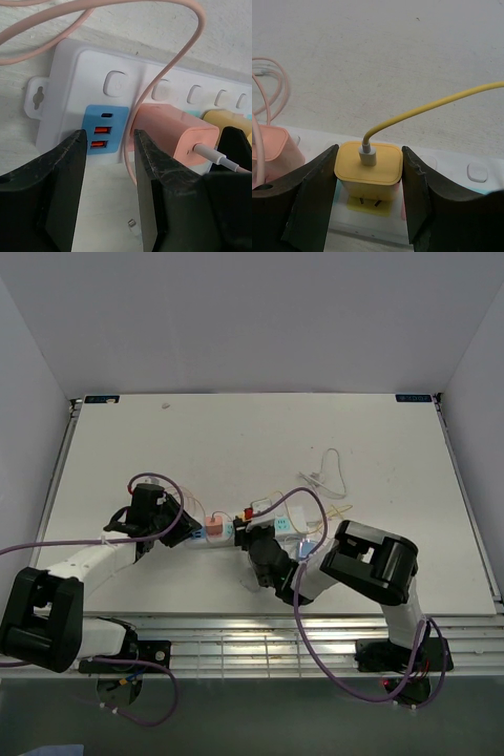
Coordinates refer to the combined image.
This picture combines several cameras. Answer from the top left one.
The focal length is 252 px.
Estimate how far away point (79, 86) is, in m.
0.138
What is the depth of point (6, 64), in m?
0.141
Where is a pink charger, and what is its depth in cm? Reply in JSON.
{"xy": [174, 136], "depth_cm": 14.5}
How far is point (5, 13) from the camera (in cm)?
13.2
